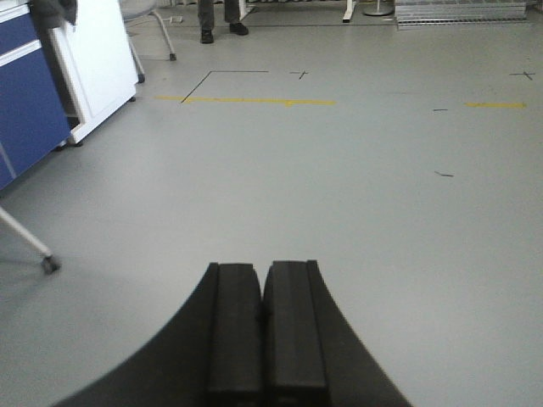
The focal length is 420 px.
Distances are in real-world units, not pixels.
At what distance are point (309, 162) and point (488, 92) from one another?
120.0cm

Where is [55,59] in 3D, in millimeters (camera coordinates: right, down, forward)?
(-1001, -602, 2038)

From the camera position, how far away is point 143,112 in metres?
2.489

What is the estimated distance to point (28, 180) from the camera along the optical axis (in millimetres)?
1933

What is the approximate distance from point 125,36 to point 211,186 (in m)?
1.266

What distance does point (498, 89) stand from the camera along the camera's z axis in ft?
7.700

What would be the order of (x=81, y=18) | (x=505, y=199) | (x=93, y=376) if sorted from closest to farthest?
(x=93, y=376) → (x=505, y=199) → (x=81, y=18)

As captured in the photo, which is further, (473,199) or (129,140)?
(129,140)

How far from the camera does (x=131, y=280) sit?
136.0 centimetres

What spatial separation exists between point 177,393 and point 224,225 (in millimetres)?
1485

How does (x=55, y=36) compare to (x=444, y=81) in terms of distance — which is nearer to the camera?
(x=55, y=36)

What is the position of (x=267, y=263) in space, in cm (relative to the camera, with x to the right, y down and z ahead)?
(1.7, 26.0, 137.0)

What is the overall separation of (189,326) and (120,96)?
2.576m

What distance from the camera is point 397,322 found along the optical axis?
1156 mm

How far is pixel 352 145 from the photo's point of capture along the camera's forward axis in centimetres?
196.6

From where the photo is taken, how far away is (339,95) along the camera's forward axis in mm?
2464

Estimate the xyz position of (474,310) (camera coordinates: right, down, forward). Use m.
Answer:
(0.588, 0.352, 1.169)

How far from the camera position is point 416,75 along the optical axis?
8.566ft

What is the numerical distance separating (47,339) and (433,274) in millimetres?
1148

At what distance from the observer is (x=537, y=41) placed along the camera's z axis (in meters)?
2.965

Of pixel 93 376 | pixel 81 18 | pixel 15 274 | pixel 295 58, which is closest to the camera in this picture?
pixel 93 376

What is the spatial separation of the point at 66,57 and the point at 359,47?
2056 mm

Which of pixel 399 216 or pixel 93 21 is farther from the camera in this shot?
pixel 93 21
